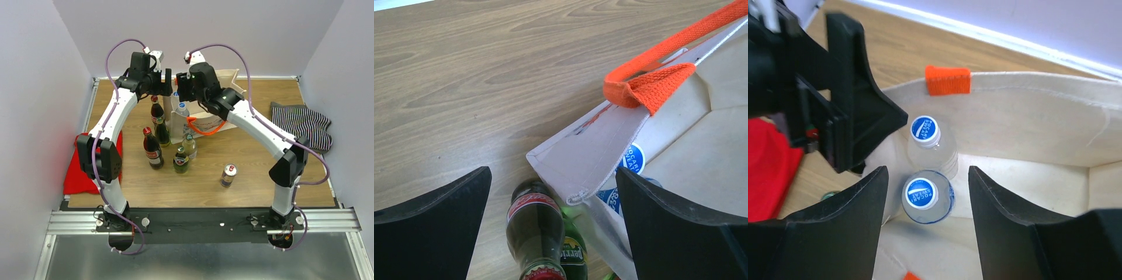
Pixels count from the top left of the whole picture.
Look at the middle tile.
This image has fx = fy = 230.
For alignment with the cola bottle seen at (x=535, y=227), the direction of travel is left.
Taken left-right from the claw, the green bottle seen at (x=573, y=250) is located 1.8 cm to the right.
